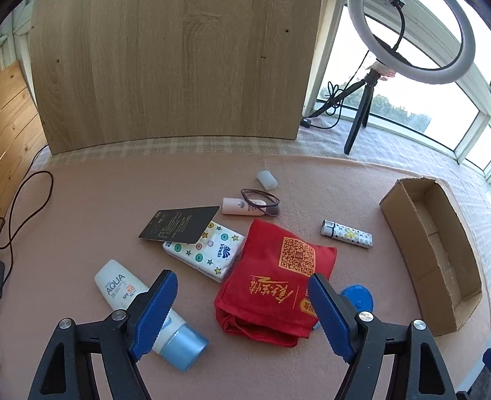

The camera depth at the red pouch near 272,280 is 0.173 m.
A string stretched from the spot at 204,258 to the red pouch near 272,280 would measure 0.072 m.
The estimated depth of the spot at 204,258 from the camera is 0.199 m.
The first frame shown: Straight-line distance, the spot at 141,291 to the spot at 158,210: 0.118 m.
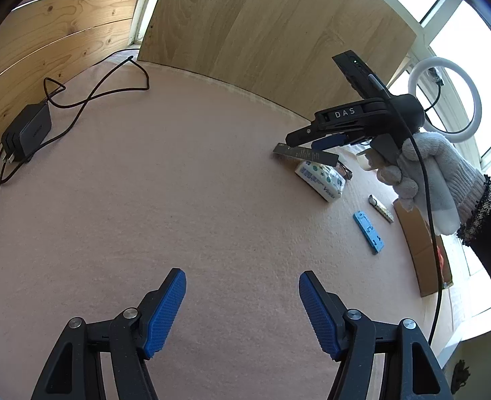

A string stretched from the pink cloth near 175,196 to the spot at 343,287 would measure 0.219 m.
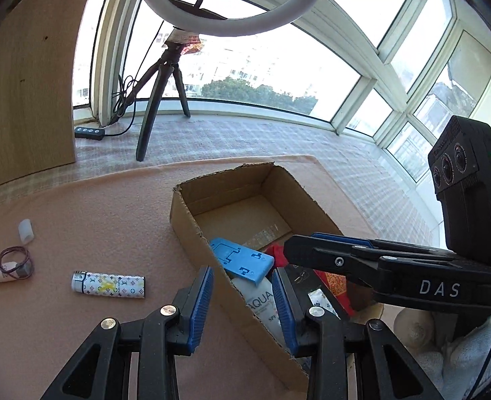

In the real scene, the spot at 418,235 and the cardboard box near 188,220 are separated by 0.876 m, point to point.
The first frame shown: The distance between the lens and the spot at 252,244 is 0.212 m.
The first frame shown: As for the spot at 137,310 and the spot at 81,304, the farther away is the spot at 81,304.
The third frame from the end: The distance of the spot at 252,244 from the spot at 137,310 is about 0.153 m.
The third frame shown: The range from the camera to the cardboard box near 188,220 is 0.187 m.
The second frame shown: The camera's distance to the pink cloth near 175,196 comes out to 0.192 m.
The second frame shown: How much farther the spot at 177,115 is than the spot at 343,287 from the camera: 0.050 m.
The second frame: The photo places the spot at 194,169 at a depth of 0.221 m.
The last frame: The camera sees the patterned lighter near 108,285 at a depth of 0.157 m.
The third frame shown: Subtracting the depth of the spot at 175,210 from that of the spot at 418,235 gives 0.395 m.
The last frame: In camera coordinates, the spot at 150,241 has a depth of 0.220 m.
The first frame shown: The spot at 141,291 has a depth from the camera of 0.172 m.
